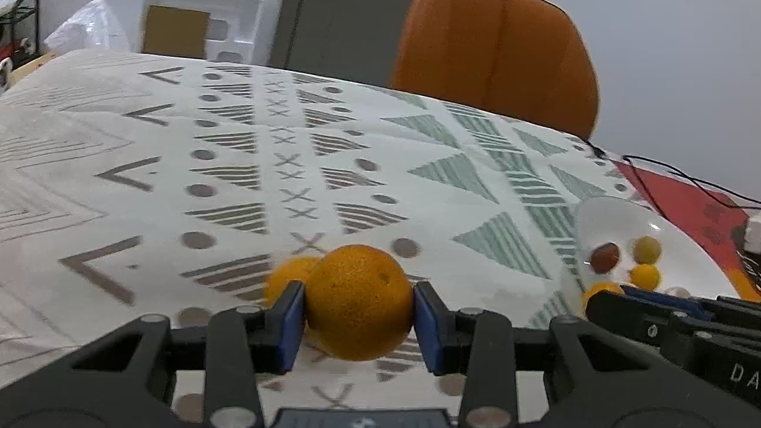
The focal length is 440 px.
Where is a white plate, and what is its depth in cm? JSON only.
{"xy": [605, 218], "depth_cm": 34.4}
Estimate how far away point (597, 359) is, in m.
0.08
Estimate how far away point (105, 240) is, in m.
0.21
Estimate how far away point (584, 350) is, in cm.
8.5
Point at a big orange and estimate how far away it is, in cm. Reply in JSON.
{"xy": [358, 292], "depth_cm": 13.4}
